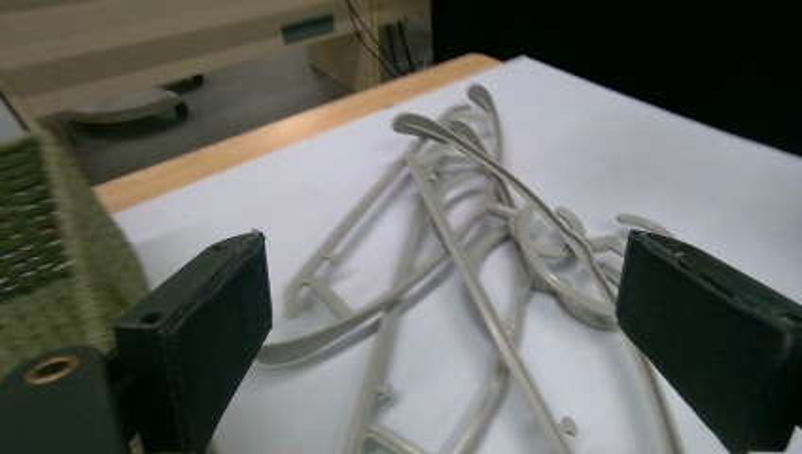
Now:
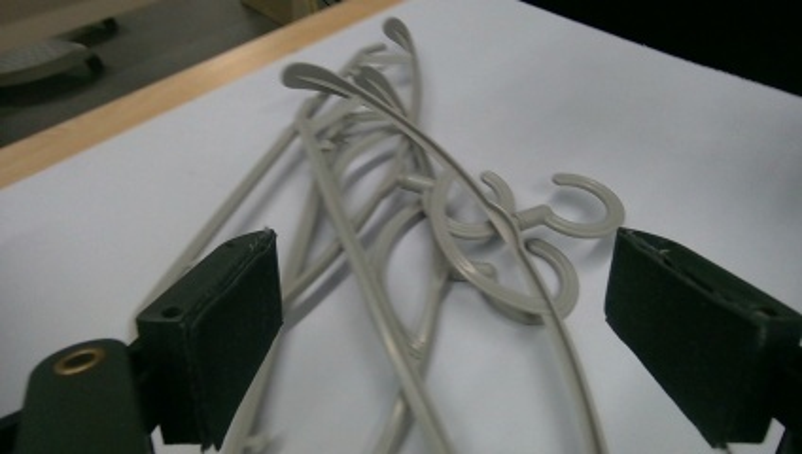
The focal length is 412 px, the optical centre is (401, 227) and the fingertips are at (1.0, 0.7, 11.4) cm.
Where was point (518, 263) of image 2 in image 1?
[592, 278]
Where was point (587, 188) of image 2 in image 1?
[646, 226]
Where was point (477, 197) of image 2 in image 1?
[556, 225]
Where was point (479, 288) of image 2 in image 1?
[560, 295]
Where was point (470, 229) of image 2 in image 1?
[549, 250]
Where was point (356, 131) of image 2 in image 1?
[449, 170]
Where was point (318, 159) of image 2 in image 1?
[425, 186]
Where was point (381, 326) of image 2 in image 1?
[483, 312]
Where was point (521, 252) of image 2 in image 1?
[594, 269]
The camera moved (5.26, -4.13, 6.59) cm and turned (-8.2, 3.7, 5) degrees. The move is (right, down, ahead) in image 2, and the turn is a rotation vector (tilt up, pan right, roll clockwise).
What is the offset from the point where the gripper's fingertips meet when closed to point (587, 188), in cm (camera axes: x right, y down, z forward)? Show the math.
Match in image 1: (646, 226)
Lens distortion: small
Corrected for the turn = (646, 226) rotated by (8.2, -3.7, -5) degrees = (611, 148)
Disparity in y = 148 - 188 = -40 px
Pixels from centre = 148 - 227 = -79 px
Depth = (focal length * move down - pixels from centre * move ahead) / disparity = (412 * (-4.13) - (-79) * 6.59) / (-40) = (-1701.56 - (-520.61)) / (-40) = -1180.95 / (-40) = 29.5 cm
Right of the camera = (x - centre x) * depth / focal length = (587 - 401) * 29.5 / 412 = 13.3 cm
Down from the camera = (y - centre y) * depth / focal length = (188 - 227) * 29.5 / 412 = -2.8 cm
From the fingertips = (right, down, depth) - fingertips = (13.3, -2.8, 29.5) - (1.0, 0.7, 11.4) = (12.3, -3.5, 18.1) cm
Between the fingers? no
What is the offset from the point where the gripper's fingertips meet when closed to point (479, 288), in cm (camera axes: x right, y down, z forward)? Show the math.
Match in image 1: (560, 295)
Lens distortion: small
Corrected for the turn = (560, 295) rotated by (8.2, -3.7, -5) degrees = (531, 222)
Disparity in y = 222 - 288 = -66 px
Pixels from centre = 222 - 227 = -5 px
Depth = (focal length * move down - pixels from centre * move ahead) / disparity = (412 * (-4.13) - (-5) * 6.59) / (-66) = (-1701.56 - (-32.95)) / (-66) = -1668.61 / (-66) = 25.3 cm
Right of the camera = (x - centre x) * depth / focal length = (479 - 401) * 25.3 / 412 = 4.8 cm
Down from the camera = (y - centre y) * depth / focal length = (288 - 227) * 25.3 / 412 = 3.7 cm
From the fingertips = (right, down, depth) - fingertips = (4.8, 3.7, 25.3) - (1.0, 0.7, 11.4) = (3.8, 3.0, 13.9) cm
Between the fingers? no
